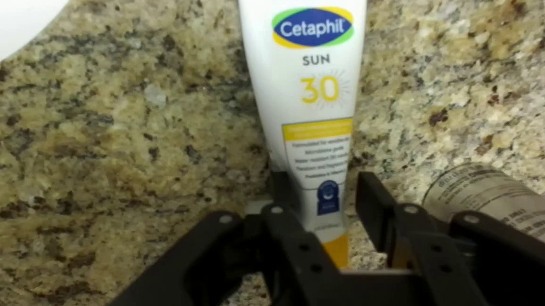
The camera sees the spot at pixel (41, 9) at a depth of 14.1 cm.
The camera sees the spot at pixel (394, 2) at a depth of 16.0 cm.
The camera sees the spot at pixel (234, 129) at a depth of 17.4 cm.
